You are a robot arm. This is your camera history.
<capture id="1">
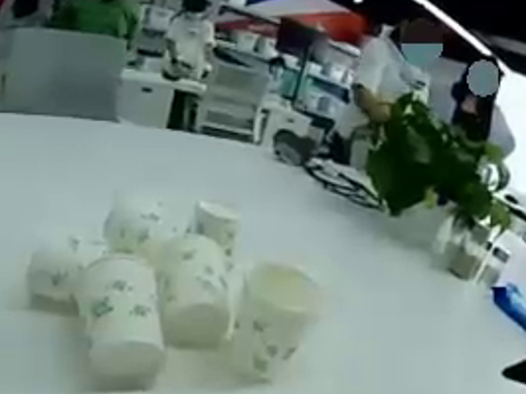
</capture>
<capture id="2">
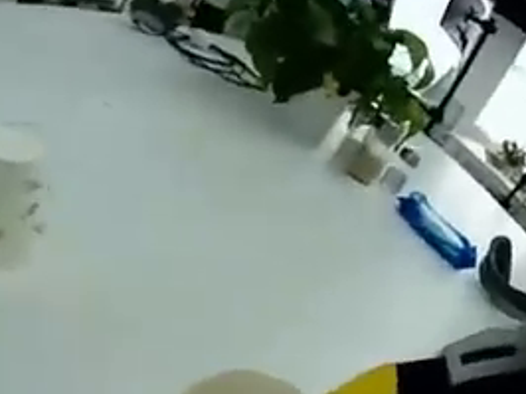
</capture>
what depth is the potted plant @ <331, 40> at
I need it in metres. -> 0.61 m.
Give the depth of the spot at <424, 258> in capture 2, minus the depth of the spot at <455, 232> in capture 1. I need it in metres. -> -0.24 m.
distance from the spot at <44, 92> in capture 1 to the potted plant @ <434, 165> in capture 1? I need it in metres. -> 1.31 m.
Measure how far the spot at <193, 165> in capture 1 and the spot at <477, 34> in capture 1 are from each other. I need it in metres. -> 5.45 m.
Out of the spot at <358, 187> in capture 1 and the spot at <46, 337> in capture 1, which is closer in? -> The spot at <46, 337> in capture 1.
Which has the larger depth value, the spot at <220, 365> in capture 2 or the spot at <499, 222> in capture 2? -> The spot at <499, 222> in capture 2.
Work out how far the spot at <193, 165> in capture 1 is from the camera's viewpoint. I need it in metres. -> 0.92 m.
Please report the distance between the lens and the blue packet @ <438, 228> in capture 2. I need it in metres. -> 0.70 m.
